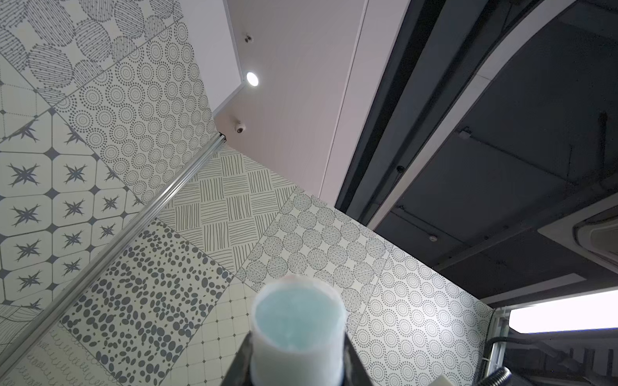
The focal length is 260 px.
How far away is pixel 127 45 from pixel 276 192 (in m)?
0.54

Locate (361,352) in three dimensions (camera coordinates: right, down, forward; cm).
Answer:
(13.8, 39.8, 70.2)

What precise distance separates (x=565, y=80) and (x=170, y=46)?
259.0 cm

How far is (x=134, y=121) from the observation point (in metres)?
0.65

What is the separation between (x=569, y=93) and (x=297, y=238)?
2416 millimetres

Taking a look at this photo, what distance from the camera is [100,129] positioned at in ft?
1.89

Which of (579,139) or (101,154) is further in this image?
(579,139)

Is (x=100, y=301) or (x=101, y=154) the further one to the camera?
(x=100, y=301)

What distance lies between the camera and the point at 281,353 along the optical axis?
0.06 meters

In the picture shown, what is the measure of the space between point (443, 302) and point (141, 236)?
0.94 m

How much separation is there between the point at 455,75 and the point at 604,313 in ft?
6.86

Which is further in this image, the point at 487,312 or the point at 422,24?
the point at 422,24

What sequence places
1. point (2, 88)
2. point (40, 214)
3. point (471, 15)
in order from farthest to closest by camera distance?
point (471, 15) → point (40, 214) → point (2, 88)

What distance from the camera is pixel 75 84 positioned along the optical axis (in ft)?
1.60

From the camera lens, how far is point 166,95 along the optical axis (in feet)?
2.30

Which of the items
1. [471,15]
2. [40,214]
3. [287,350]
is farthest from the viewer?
[471,15]

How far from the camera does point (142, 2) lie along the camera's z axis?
533 mm

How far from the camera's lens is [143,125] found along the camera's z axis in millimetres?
676

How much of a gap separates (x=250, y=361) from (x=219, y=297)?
2.382ft

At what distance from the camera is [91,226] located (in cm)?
66.4

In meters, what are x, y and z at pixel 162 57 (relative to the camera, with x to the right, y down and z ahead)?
(-0.365, -0.313, 0.638)

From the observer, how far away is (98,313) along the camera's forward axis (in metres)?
0.68

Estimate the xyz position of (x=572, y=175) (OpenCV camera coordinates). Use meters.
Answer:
(2.312, -0.138, 2.444)
